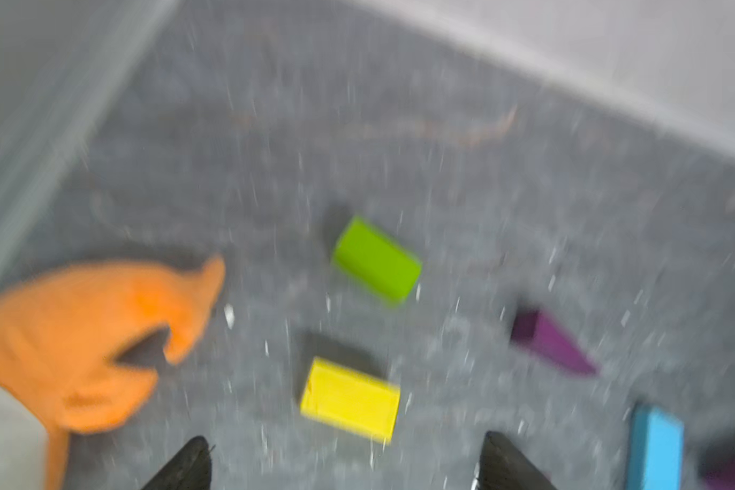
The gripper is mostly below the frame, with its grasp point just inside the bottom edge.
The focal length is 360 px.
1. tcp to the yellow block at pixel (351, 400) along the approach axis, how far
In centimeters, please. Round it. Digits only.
10
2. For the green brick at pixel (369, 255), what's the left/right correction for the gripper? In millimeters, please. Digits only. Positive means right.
17
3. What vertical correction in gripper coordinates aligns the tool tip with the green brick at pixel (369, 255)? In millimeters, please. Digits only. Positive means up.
-25
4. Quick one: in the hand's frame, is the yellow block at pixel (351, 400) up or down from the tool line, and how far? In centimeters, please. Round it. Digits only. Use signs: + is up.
-9
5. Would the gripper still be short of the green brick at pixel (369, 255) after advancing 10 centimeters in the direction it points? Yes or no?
yes
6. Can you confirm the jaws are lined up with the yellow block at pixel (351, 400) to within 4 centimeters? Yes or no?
no
